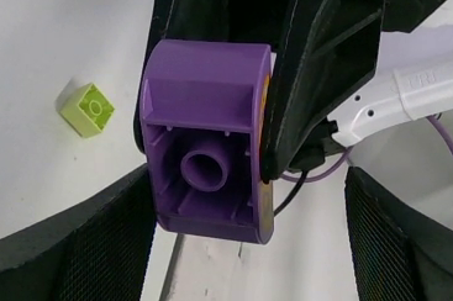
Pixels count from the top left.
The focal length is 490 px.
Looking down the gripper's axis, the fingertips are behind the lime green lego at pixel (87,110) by 17.0 centimetres.
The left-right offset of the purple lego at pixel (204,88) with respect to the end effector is 1.0 centimetres left.
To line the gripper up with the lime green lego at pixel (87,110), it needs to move 14.5 centimetres left.
